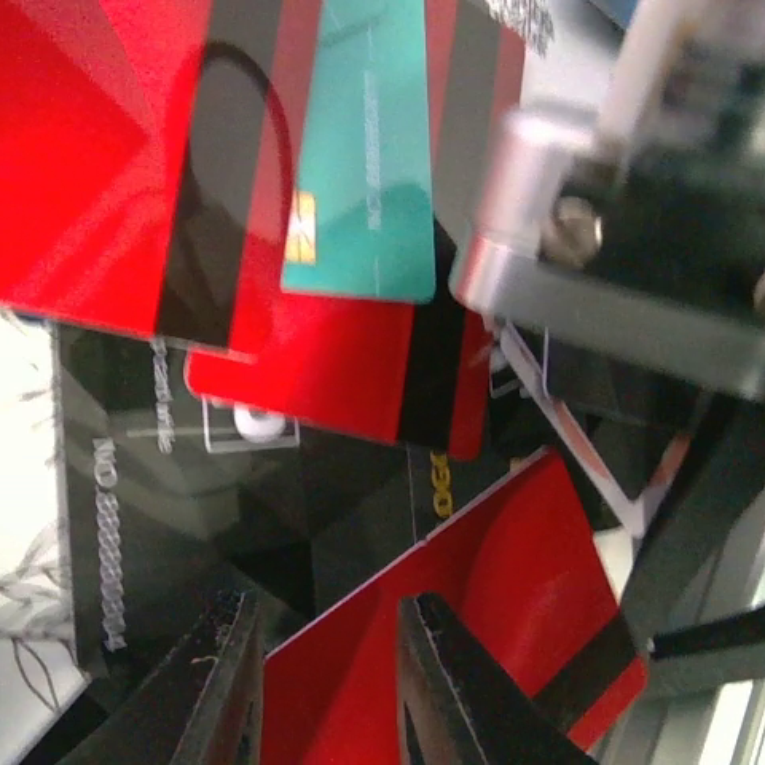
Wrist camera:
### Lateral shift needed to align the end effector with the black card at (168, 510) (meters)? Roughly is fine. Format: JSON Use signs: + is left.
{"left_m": 0.02}

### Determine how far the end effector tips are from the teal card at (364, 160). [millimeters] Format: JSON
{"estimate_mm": 73}

